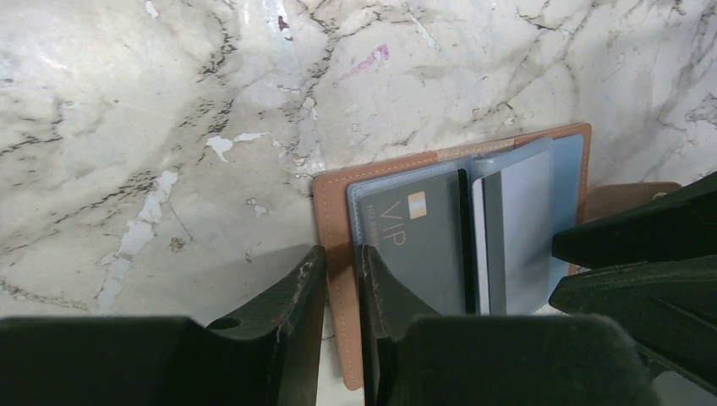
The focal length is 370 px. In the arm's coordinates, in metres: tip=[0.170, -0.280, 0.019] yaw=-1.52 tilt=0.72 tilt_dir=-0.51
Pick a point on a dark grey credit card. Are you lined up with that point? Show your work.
Dark grey credit card: at (414, 216)
Spot straight below the gripper: (338, 248)
Offset right in the picture ~ 0.036 m
Offset up in the picture ~ 0.010 m
Picture right, in the arm's axes = (cos(yaw), sin(yaw)) = (cos(-1.52), sin(-1.52)) = (0.051, -0.999)
Picture up, in the arm's axes = (-sin(yaw), cos(yaw)) = (0.999, 0.051)
Move = offset right * picture right + offset up * picture up = 0.036 * (0.051, -0.999) + 0.010 * (0.999, 0.051) = (0.012, -0.035) m
Goal = tip + move = (0.170, -0.280) + (0.012, -0.035) = (0.182, -0.315) m
Length of the move = sqrt(0.012**2 + (-0.035)**2) = 0.037 m
Lined up (within 0.02 m)? 0.037 >= 0.02, so no
